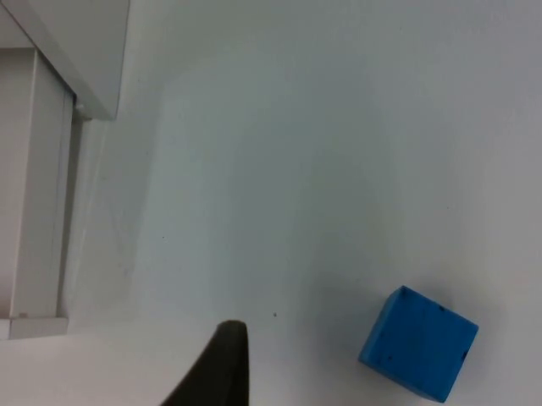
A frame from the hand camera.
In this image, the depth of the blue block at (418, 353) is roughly 0.299 m.
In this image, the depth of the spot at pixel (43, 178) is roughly 0.351 m.
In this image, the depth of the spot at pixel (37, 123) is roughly 0.344 m.
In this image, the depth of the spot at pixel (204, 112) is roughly 0.414 m.
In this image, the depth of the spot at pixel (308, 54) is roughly 0.425 m.
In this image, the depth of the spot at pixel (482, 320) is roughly 0.353 m.
